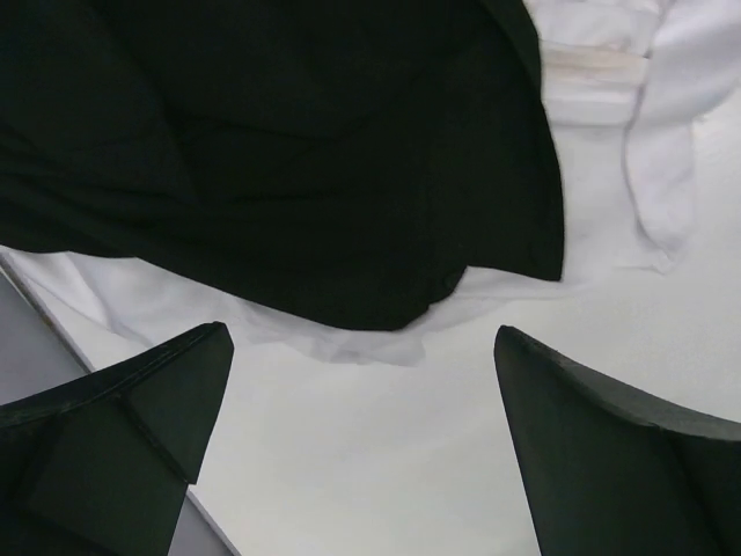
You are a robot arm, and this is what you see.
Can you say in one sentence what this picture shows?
The picture shows black cloth lying on top of white cloth on a pale surface, with my open gripper jaws in the foreground.
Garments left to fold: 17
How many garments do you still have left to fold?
I have 17 garments left to fold.
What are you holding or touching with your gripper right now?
My gripper's jaws are open and don't appear to be holding anything.
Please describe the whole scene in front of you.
A piece of black fabric lies over some rumpled white fabric on a pale surface. The two dark jaws of my gripper reach in from the lower left and lower right, with a gap between them. A grey area is visible past the edge of the pale surface at the lower left.
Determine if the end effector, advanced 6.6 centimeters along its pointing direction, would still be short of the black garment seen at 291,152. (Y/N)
Y
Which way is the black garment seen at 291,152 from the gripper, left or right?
left
